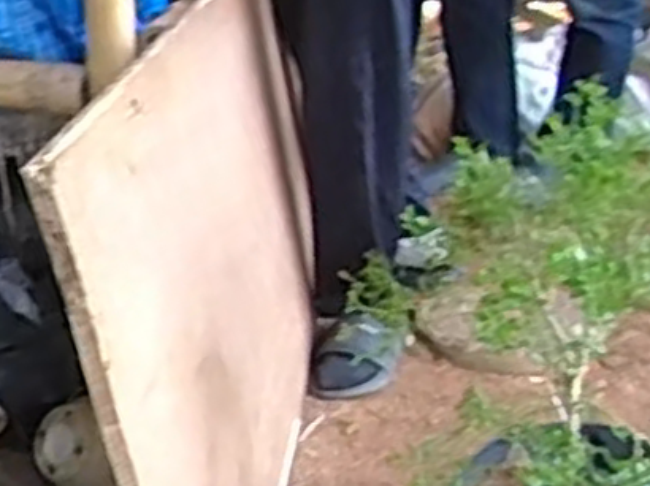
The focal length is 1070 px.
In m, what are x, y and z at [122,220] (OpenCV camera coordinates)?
(-0.177, -0.019, 0.932)

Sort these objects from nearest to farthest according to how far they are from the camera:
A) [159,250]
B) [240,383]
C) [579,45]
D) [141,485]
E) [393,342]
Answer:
[141,485], [159,250], [240,383], [393,342], [579,45]

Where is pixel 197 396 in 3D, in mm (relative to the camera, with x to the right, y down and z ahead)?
(-132, 159, 1096)

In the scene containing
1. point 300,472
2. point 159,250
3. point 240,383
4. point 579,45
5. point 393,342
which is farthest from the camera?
point 579,45

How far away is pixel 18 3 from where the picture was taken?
52.36 inches

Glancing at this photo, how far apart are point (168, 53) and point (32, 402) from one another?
1.633 feet

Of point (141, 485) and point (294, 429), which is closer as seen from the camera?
point (141, 485)

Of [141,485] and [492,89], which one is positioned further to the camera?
[492,89]

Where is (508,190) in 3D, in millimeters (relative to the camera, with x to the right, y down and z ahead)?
(178, -49, 1078)

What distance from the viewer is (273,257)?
5.210ft

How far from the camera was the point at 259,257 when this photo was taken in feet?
4.908

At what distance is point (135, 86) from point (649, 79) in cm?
202.0

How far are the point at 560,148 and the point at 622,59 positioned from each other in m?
1.368

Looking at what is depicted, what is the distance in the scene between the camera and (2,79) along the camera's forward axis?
135.6cm

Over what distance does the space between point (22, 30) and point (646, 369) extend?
109.0cm

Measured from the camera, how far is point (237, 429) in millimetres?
1224

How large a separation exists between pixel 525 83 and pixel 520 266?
1734 millimetres

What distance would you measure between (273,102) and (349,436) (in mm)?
551

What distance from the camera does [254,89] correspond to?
1.588 meters

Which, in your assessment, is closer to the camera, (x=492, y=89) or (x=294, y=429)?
(x=294, y=429)

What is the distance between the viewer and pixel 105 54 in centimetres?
132.3

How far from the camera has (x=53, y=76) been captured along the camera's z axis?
4.330ft

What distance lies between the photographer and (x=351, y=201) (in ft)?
5.422
